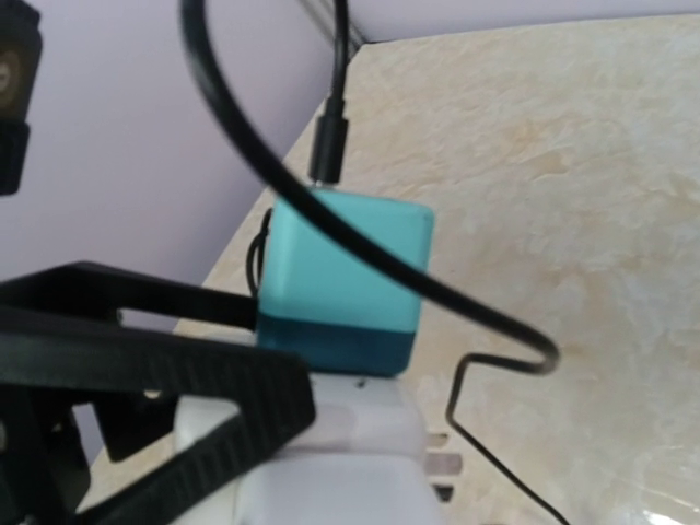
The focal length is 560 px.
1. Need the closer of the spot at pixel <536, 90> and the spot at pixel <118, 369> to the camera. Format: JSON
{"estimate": "spot at pixel <118, 369>"}
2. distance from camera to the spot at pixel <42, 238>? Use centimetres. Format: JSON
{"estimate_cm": 52.1}
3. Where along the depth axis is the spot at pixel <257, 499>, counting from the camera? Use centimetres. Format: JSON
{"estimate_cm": 10.2}
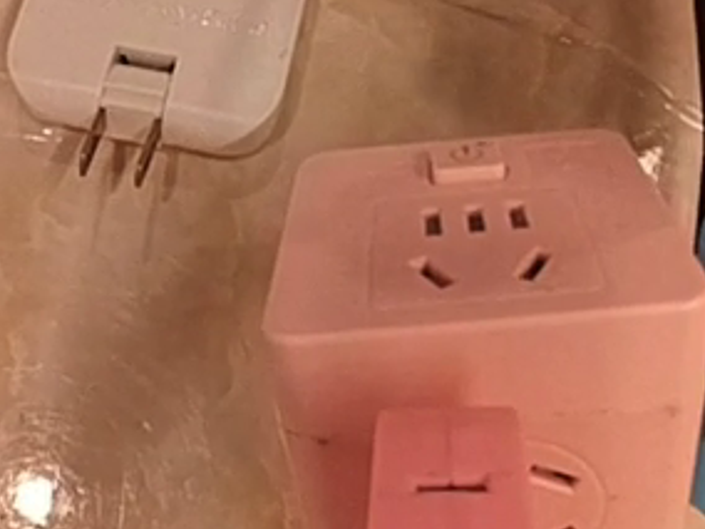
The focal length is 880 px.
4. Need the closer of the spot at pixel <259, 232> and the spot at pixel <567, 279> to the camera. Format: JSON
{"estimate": "spot at pixel <567, 279>"}
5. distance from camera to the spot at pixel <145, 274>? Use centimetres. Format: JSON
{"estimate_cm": 19.4}
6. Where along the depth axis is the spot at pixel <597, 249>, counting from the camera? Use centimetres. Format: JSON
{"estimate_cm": 11.5}
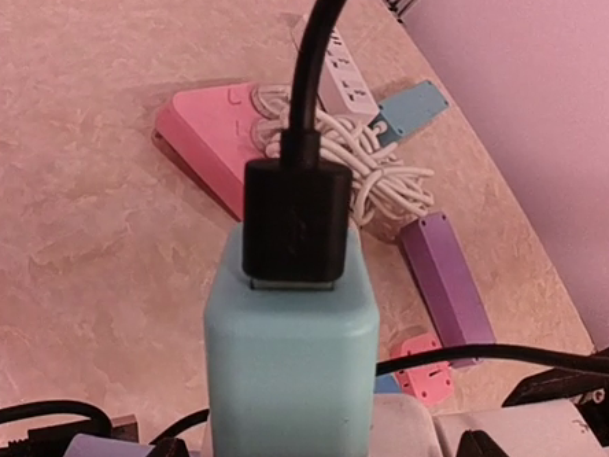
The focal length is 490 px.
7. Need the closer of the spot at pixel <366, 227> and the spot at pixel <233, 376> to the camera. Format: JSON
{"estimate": "spot at pixel <233, 376>"}
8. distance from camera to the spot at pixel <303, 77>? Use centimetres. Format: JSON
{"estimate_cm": 6.9}
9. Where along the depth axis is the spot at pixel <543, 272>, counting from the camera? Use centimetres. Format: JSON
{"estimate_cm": 65.1}
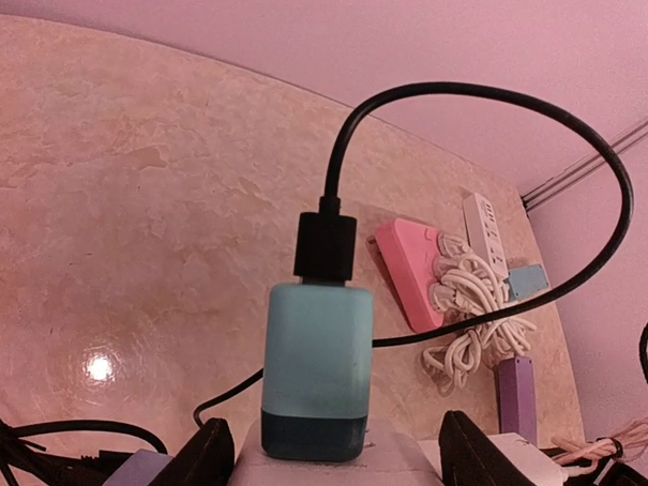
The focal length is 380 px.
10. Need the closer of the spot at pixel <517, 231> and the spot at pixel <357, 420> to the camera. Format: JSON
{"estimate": "spot at pixel <357, 420>"}
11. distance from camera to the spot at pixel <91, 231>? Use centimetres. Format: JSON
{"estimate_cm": 28.2}
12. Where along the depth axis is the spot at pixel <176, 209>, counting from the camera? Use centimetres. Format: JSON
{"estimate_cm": 33.7}
